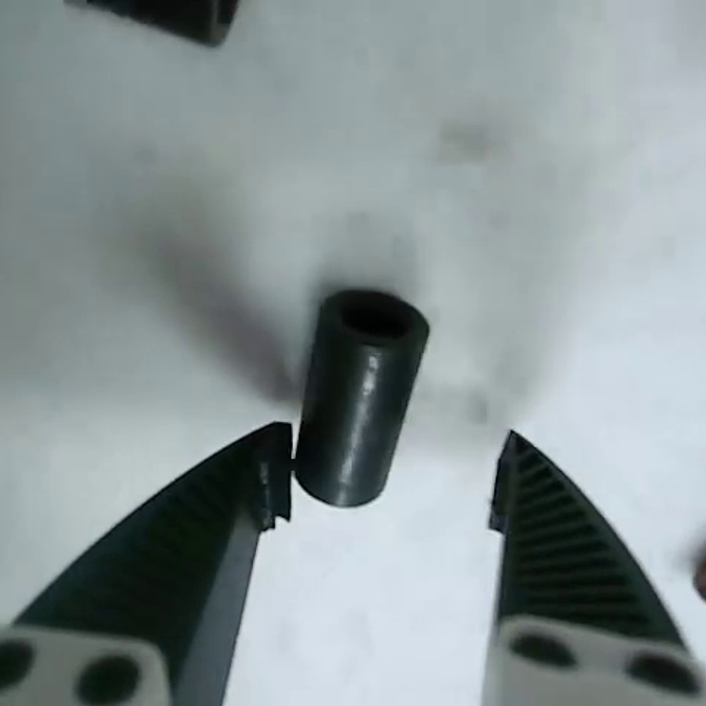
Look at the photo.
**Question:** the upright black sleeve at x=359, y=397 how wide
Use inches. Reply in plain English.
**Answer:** From the image, the width of the upright black sleeve at x=359, y=397 is estimated at 0.8 inches.

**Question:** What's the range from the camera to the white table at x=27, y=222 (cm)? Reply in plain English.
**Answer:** Seen from the camera, the white table at x=27, y=222 lies at a depth of 12.9 centimeters.

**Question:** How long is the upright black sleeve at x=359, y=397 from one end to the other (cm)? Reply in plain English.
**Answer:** End to end, the upright black sleeve at x=359, y=397 spans about 4.6 centimeters.

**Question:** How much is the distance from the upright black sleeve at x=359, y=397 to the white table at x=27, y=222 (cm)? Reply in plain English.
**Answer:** Measured point to point, the upright black sleeve at x=359, y=397 and the white table at x=27, y=222 are 7.3 centimeters apart.

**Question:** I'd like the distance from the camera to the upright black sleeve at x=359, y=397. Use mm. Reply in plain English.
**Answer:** The z-distance from the camera to the upright black sleeve at x=359, y=397 is 130 millimeters.

